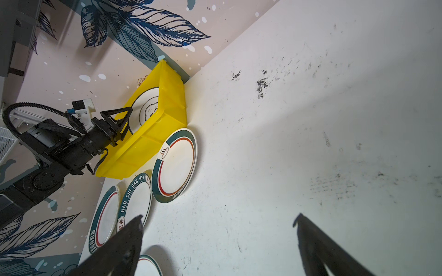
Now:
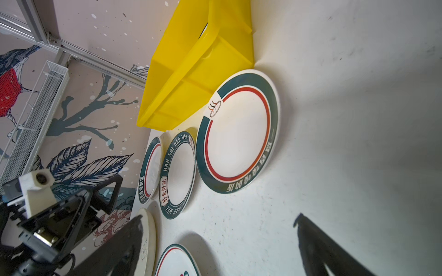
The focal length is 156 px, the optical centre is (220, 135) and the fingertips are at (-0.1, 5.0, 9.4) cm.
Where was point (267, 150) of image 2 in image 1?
[192, 167]
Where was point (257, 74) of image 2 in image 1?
[187, 130]
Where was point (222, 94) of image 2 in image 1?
[169, 143]
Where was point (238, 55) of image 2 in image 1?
[176, 121]
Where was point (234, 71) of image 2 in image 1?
[175, 129]
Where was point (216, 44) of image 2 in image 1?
[163, 116]
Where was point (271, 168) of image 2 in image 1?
[196, 177]
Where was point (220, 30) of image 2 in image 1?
[165, 110]
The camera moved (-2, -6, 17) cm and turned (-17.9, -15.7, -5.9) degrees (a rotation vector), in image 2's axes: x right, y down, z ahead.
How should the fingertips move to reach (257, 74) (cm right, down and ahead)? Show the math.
Same point in image 1: (187, 130)
Lens distortion: small
With the camera's turn undone = (187, 130) rotated by (17.9, 15.7, 5.9) degrees = (233, 78)
Disparity in x = 233 − 257 = -24 px
Pixels from centre = 233 − 220 = 13 px
Depth = (focal length × move right − pixels from centre × move ahead) ÷ disparity = (156 × (-2) − 13 × 17) ÷ (-24) = (-312 − 221) ÷ (-24) = -533 ÷ (-24) = 22.2 cm
Right of the camera ≈ 5.2 cm
Down from the camera ≈ -8.2 cm
From the fingertips = (right, down, depth) − fingertips = (5.2, -8.2, 22.2) − (-0.1, 5.0, 9.4) = (5.3, -13.2, 12.8) cm
Between the fingers? no
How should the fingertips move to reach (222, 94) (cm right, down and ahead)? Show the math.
Same point in image 1: (169, 143)
Lens distortion: small
With the camera's turn undone = (169, 143) rotated by (17.9, 15.7, 5.9) degrees = (215, 91)
Disparity in x = 215 − 222 = -7 px, too small to triangulate
Depth ≈ 28.8 cm
Right of the camera ≈ 0.5 cm
Down from the camera ≈ -7.2 cm
From the fingertips = (right, down, depth) − fingertips = (0.5, -7.2, 28.8) − (-0.1, 5.0, 9.4) = (0.6, -12.2, 19.4) cm
Between the fingers? no
